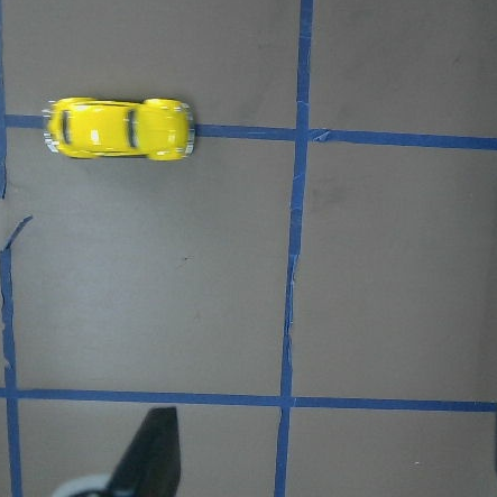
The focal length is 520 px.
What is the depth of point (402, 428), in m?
0.487
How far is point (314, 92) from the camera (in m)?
0.426
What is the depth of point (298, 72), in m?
0.423
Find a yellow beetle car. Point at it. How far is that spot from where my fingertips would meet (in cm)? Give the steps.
Where the fingertips would meet: at (333, 415), depth ≈ 16.0 cm
Yellow beetle car: at (86, 127), depth ≈ 39.9 cm
Ahead = object depth - fingertip depth = 39.9 - 16.0 = 23.9 cm
Right of the fingertips ≈ -17.1 cm
Down from the fingertips ≈ -13.5 cm
Total distance = √(ahead² + right² + down²) = √(23.9² + (-17.1)² + (-13.5)²) = 32.3 cm
